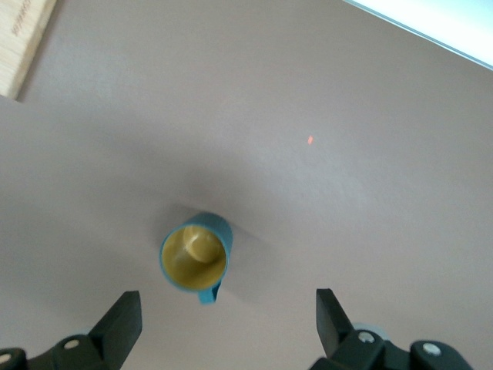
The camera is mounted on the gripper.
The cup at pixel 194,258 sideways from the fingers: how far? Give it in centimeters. left: 6.5
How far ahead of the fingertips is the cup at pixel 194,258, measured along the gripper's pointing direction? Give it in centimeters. 26.3
